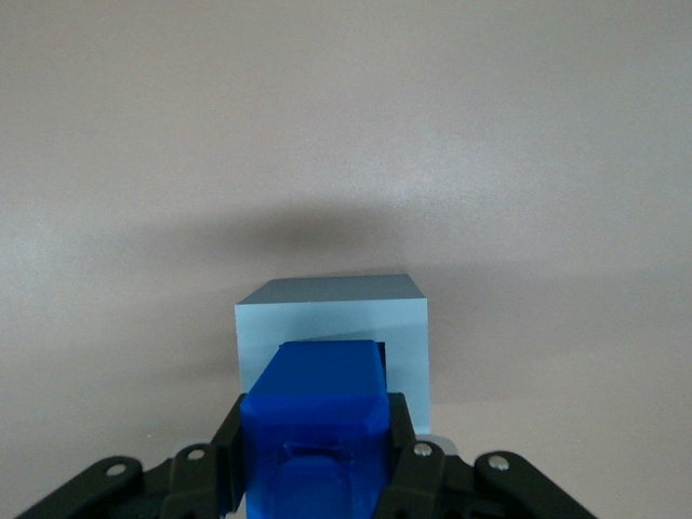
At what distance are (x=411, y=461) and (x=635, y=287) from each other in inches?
9.70

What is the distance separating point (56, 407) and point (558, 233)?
363 mm

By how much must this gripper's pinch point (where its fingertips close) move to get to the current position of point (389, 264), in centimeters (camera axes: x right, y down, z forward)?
(3.5, -5.0, 12.1)

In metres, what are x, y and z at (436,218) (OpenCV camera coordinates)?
(0.056, -0.027, 0.272)

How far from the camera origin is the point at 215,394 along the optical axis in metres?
0.286

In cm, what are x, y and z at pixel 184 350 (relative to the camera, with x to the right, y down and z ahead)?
(-11.4, 6.2, 28.4)

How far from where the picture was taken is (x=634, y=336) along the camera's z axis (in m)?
0.276

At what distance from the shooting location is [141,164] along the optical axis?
273 mm

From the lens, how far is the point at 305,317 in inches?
7.83

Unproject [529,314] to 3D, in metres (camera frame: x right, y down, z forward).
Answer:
(0.118, 0.036, 0.276)

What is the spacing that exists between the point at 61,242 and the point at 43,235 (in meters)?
0.013

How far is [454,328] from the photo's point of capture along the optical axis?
0.912 ft

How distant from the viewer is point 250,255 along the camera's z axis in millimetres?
277

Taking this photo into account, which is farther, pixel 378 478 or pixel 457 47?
pixel 457 47

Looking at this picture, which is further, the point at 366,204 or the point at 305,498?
the point at 366,204

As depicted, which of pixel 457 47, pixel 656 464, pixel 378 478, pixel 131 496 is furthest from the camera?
pixel 656 464

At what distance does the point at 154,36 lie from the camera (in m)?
0.266

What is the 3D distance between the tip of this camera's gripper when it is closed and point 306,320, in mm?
52

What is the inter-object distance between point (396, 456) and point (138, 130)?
260 mm

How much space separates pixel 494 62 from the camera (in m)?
0.263

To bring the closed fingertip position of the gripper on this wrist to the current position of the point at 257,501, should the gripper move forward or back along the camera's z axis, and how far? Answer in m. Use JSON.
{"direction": "back", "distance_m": 0.035}

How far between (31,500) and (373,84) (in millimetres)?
374

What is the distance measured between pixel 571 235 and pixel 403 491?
0.784 feet

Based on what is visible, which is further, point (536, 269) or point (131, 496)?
point (536, 269)

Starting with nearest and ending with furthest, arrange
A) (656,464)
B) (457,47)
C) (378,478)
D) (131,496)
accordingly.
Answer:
(131,496), (378,478), (457,47), (656,464)

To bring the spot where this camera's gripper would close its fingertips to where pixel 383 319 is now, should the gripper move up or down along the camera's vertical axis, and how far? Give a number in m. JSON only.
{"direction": "up", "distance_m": 0.025}

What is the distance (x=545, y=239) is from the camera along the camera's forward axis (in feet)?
0.890
